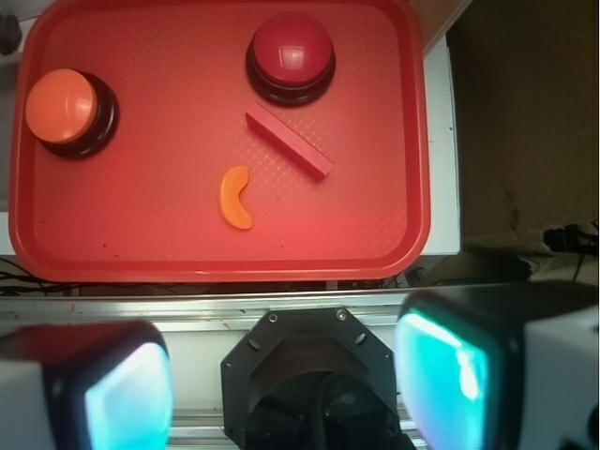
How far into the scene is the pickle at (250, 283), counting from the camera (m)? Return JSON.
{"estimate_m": null}
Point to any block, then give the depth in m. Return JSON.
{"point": [288, 142], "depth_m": 0.281}
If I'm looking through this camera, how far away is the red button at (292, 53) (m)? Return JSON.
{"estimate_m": 0.275}
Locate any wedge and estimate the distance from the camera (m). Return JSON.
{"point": [236, 197], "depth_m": 0.295}
